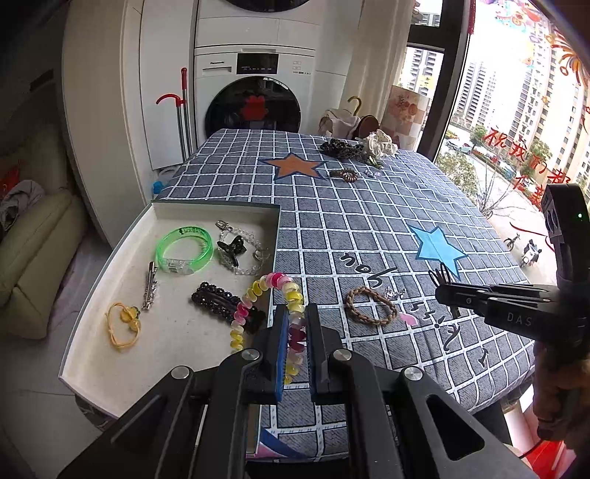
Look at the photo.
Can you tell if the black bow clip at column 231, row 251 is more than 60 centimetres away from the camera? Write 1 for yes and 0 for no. 0
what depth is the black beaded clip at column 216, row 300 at 22.4 centimetres or so.
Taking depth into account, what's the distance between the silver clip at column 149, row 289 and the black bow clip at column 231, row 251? Approximately 11.0 centimetres.
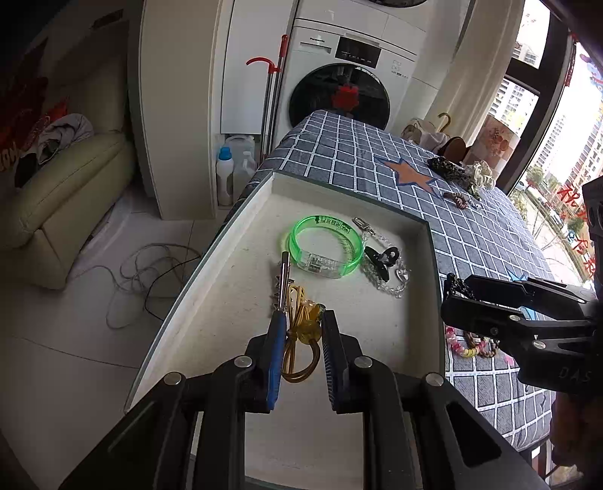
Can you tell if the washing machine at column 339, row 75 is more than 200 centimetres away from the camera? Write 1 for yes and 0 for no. 0
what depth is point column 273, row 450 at 12.1 centimetres or so.
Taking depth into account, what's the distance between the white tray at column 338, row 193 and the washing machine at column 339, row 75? Approximately 88.7 centimetres.
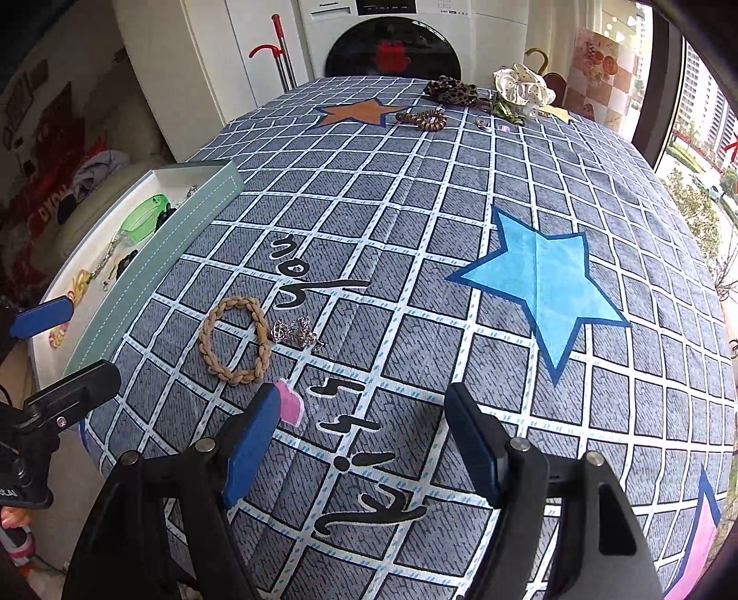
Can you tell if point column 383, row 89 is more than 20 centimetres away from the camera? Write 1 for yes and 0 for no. 1
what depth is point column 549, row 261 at 16.1 centimetres or so.
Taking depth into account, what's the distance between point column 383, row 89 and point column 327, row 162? Approximately 30.7 centimetres.
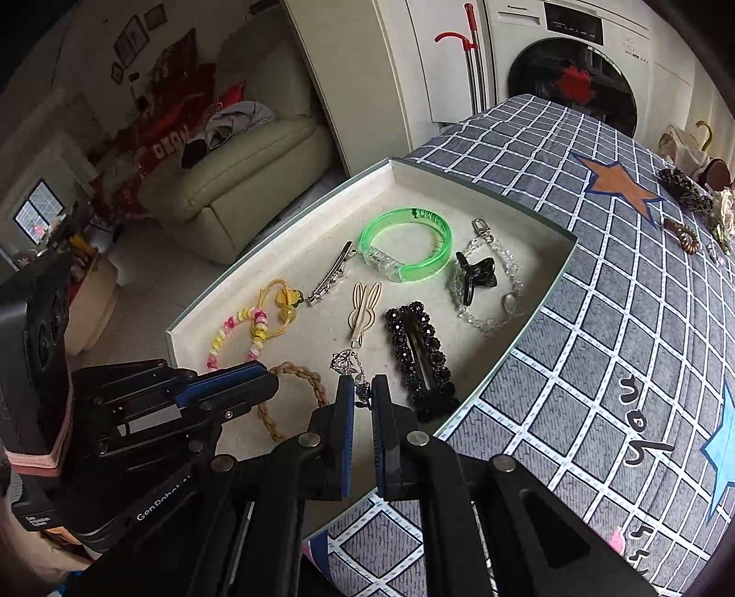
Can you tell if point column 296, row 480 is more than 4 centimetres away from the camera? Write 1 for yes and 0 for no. 1
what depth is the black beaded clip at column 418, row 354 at 17.6 centimetres or so.
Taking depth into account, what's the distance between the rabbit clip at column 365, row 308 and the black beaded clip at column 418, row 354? Approximately 5.6 centimetres.
